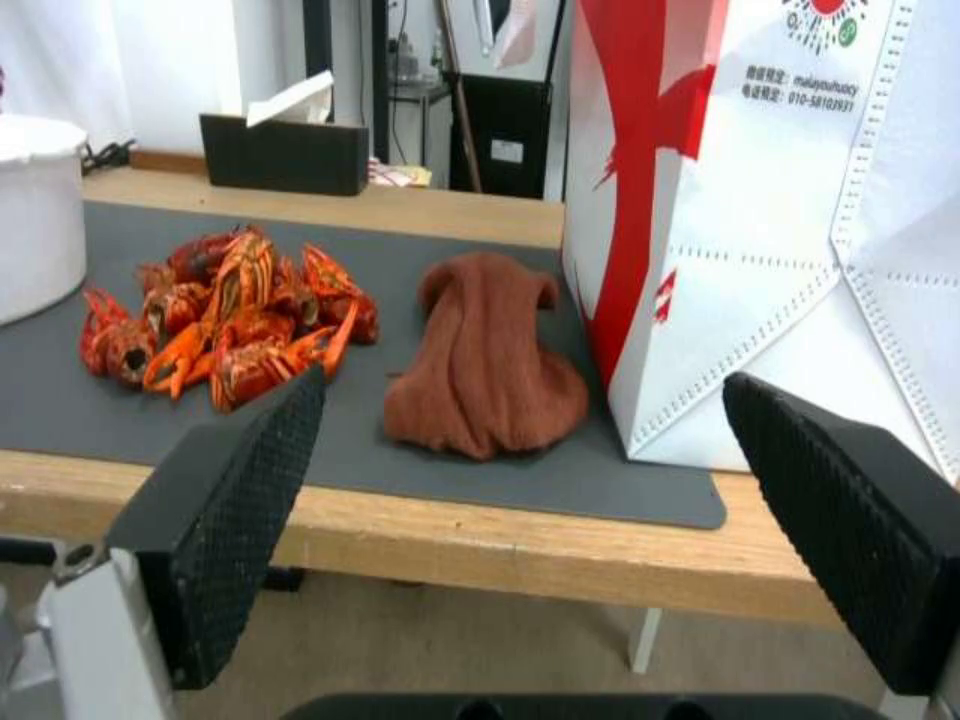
From this photo, how wide is the rust-red towel @ (486, 361)?
114mm
For the log: distance between the rust-red towel @ (486, 361) and the takeout bag @ (761, 220)?
155mm
